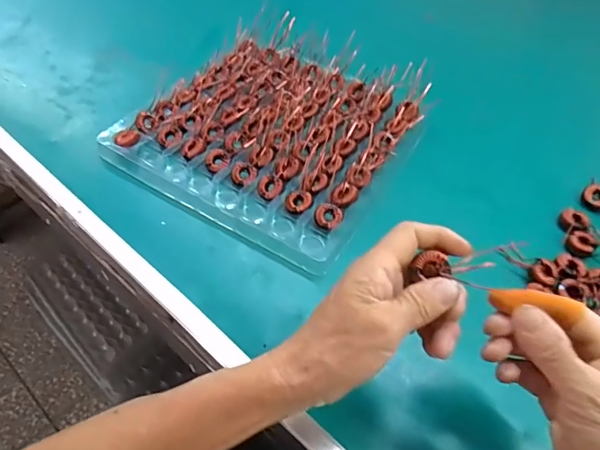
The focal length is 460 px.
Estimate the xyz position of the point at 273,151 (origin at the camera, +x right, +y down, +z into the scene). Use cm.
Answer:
(-3.0, -7.9, 49.6)

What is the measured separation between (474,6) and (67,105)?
2.404 ft

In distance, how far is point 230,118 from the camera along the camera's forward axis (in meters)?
0.525

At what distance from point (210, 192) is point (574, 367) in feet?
1.105

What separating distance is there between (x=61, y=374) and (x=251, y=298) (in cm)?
85.5

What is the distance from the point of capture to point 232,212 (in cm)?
45.4

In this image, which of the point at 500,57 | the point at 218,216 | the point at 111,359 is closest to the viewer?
the point at 218,216

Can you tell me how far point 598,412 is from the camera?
0.254 m

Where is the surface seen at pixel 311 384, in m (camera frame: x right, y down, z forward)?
(0.006, 0.093, 0.264)

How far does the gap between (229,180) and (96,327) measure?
49.4cm

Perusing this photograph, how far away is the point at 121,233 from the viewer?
1.457ft

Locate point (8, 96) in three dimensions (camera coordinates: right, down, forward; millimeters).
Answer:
(-361, -158, 542)

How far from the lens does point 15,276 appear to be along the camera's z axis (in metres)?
1.167

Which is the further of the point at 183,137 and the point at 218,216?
the point at 183,137

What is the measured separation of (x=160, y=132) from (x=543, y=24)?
2.444 ft

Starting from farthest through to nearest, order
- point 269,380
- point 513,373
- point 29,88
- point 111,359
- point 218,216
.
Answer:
point 111,359
point 29,88
point 218,216
point 513,373
point 269,380

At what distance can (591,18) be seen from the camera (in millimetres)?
866

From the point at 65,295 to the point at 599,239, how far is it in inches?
32.54

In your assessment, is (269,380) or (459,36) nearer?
(269,380)

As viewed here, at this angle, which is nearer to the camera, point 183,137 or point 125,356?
point 183,137

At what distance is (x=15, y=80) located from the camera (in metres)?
0.564

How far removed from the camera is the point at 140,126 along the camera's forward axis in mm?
500

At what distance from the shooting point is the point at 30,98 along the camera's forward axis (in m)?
0.543
